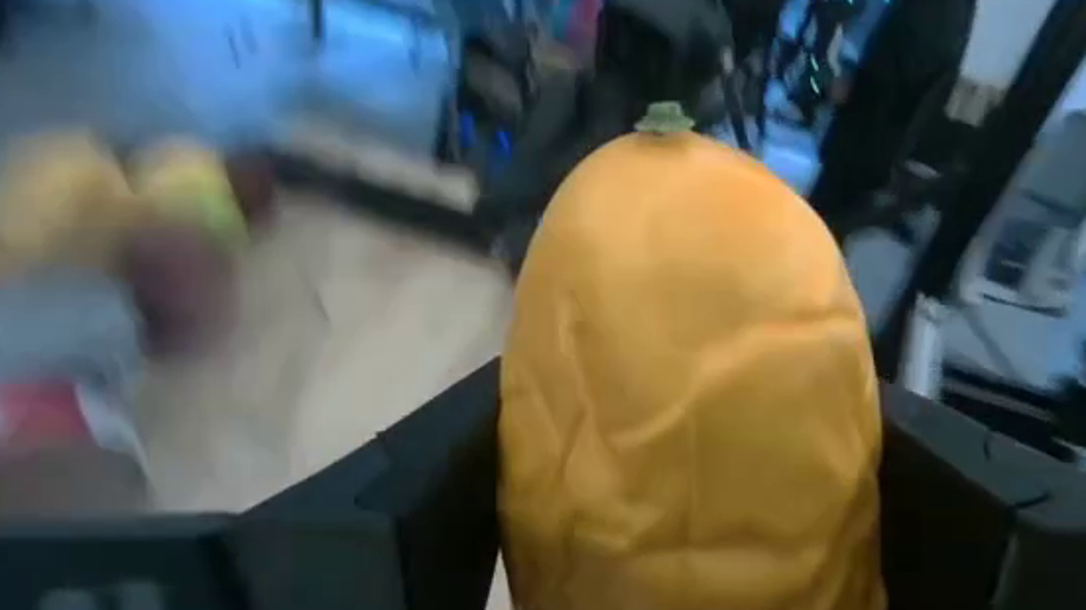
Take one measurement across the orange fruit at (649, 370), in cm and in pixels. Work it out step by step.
Actual span ≈ 4.7 cm
Edges: (502, 370), (874, 370)
Span in pixels = 874 - 502 = 372 px
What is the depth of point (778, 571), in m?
0.07
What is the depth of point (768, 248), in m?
0.08
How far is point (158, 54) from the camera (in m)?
3.27
